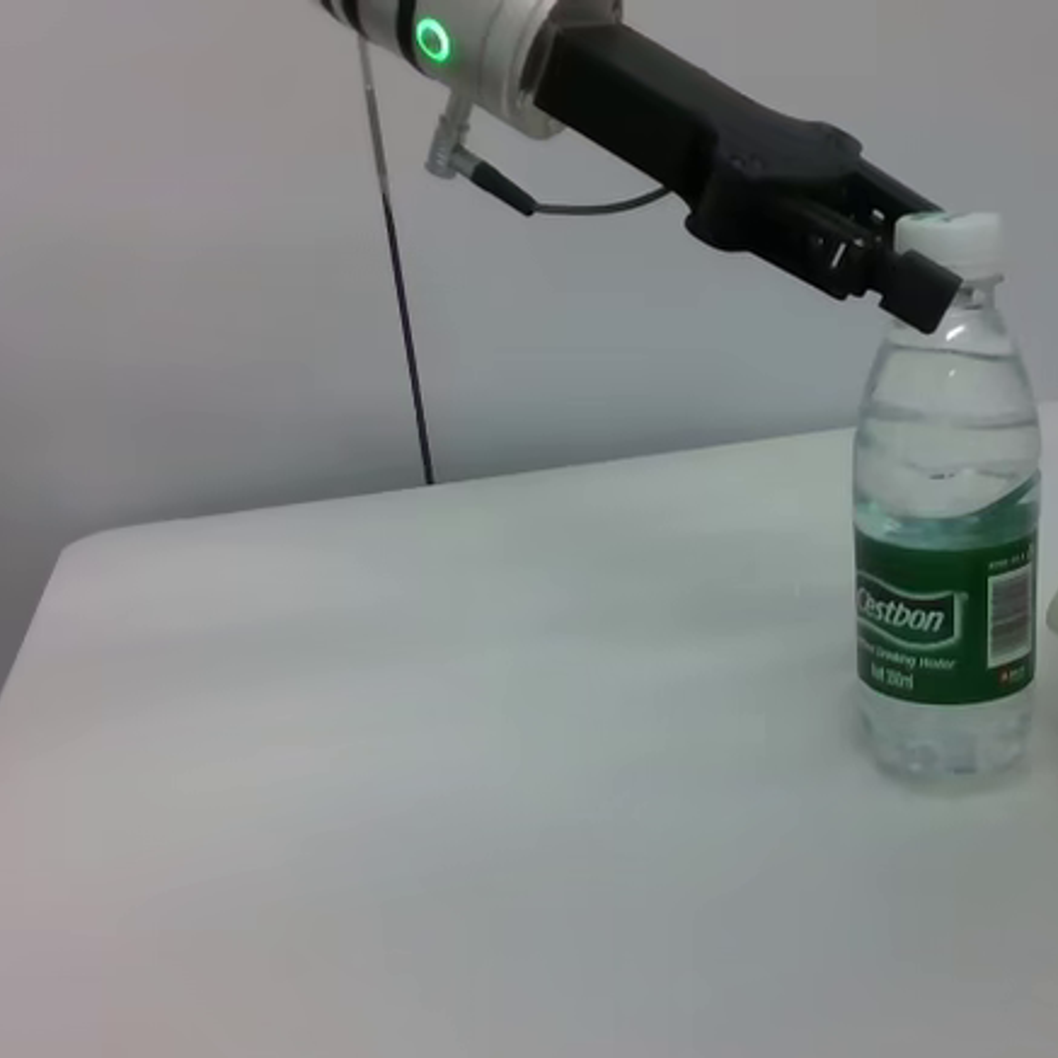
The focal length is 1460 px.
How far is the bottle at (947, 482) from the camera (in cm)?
47.7
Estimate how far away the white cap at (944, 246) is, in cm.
44.1
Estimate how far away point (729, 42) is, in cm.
80.8
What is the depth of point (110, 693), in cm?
59.7
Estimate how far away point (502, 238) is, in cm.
82.2
